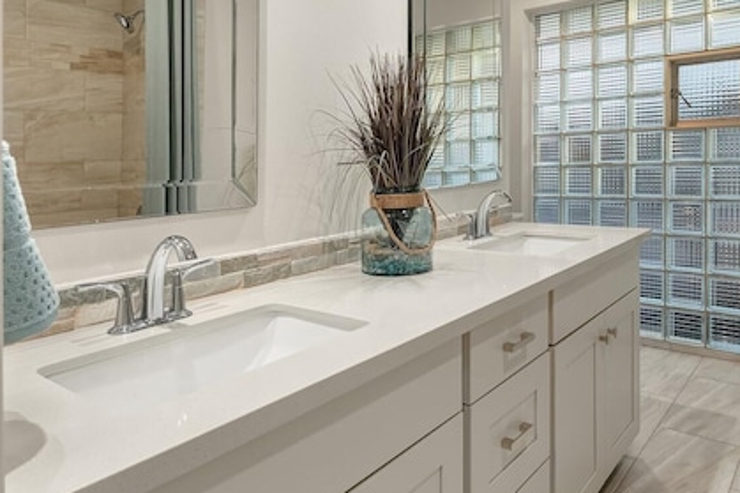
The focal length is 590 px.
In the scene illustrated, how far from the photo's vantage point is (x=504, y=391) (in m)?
1.22

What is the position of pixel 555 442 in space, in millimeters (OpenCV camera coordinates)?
(458, 479, 1450)

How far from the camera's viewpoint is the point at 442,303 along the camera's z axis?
44.6 inches

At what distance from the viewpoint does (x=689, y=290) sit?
10.2ft

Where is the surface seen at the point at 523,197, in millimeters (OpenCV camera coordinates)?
(976, -315, 3648)

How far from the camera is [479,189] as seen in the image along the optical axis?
93.5 inches

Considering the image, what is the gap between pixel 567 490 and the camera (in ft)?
5.05

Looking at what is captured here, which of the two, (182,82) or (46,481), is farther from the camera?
(182,82)

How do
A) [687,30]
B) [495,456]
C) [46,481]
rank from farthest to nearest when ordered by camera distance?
1. [687,30]
2. [495,456]
3. [46,481]

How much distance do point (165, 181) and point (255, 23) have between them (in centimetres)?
44

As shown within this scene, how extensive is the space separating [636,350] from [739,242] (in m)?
1.37

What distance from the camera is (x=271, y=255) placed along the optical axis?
1.45m

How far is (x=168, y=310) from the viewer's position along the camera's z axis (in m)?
1.16

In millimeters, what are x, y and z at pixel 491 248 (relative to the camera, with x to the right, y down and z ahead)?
(430, 4, 2041)

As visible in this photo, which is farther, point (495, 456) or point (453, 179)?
point (453, 179)

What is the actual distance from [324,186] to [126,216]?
56 centimetres

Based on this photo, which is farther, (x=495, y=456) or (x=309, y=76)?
(x=309, y=76)

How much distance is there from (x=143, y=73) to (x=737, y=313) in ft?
9.93

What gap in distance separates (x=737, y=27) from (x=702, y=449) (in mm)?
2046

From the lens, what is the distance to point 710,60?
285cm

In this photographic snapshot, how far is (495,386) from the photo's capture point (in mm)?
1186

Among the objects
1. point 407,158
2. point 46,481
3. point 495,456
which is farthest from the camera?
point 407,158

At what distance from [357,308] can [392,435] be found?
0.92ft
